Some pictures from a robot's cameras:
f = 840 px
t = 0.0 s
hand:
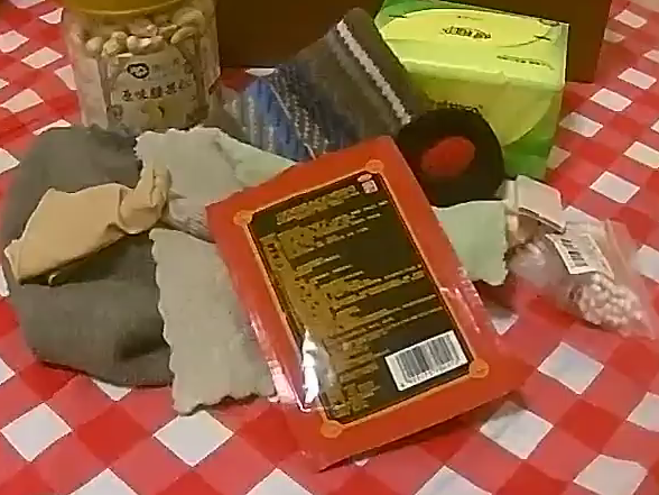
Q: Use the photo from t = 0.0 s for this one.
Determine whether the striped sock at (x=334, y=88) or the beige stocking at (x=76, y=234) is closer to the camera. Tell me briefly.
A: Closer: the beige stocking
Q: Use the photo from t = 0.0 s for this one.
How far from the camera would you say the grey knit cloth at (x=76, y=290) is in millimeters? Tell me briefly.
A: That's 433 mm.
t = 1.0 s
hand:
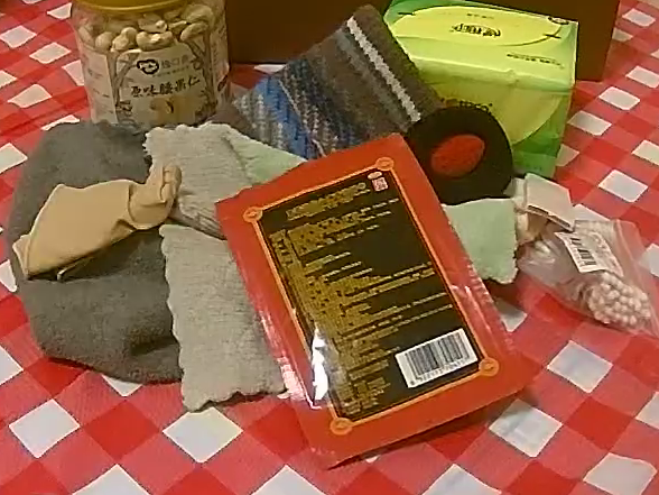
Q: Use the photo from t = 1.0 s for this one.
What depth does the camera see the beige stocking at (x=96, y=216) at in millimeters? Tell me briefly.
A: 433 mm, roughly.
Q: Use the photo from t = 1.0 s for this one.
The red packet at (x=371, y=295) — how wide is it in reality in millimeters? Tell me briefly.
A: 110 mm wide.
